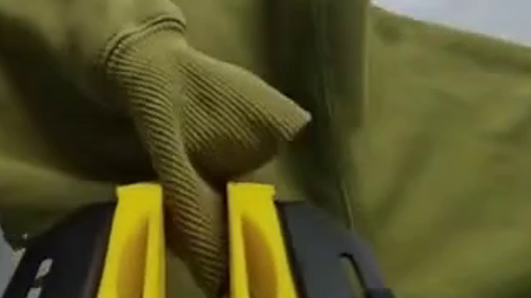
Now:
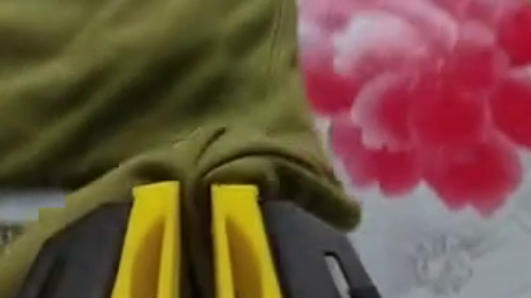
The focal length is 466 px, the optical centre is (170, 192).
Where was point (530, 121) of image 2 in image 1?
out of view
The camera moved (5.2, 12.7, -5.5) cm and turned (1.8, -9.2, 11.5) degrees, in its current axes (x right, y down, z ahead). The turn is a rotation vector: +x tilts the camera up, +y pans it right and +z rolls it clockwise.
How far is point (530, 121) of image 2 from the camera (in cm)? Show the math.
Match in image 1: out of view, so can't triangulate
Depth by eye ≈ 25.9 cm
